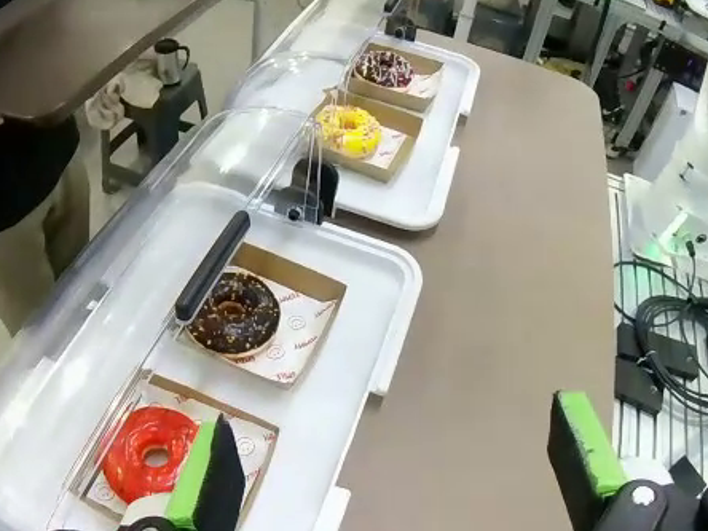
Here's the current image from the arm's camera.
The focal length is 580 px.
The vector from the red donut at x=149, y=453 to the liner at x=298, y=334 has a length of 189mm.
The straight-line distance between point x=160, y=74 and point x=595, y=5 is 1753mm.
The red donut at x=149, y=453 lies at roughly 445mm from the camera.
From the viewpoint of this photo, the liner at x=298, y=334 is 563mm away.
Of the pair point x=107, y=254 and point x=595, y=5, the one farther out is point x=595, y=5.
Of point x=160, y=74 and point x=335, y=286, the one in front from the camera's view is point x=335, y=286.
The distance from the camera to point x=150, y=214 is 424mm.
